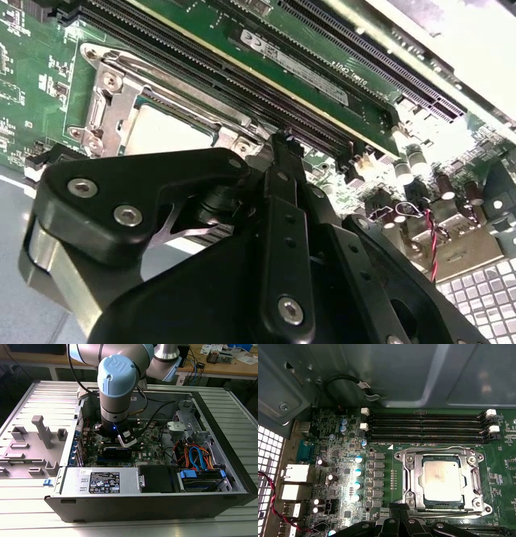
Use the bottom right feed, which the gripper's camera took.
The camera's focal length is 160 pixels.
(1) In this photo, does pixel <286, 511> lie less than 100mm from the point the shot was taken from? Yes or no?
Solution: No
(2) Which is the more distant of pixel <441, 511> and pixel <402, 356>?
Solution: Pixel <441, 511>
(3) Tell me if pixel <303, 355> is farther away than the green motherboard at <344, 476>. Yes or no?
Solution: No
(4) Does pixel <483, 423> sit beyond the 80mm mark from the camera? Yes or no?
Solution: Yes
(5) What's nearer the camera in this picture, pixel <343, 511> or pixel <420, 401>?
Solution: Pixel <343, 511>
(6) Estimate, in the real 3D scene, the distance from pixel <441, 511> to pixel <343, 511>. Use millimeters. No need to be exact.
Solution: 104mm
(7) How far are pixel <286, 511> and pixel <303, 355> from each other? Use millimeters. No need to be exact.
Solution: 148mm
